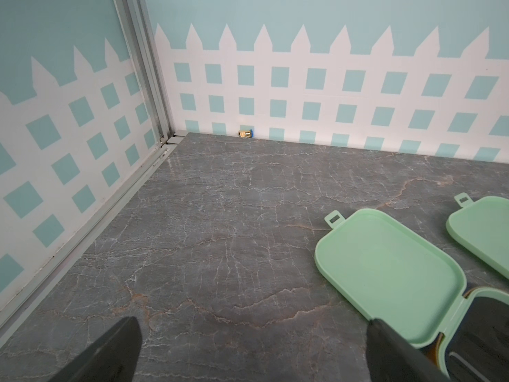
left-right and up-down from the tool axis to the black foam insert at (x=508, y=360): 0.190 m right and 0.087 m down
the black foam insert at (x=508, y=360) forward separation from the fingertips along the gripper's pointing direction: 0.040 m
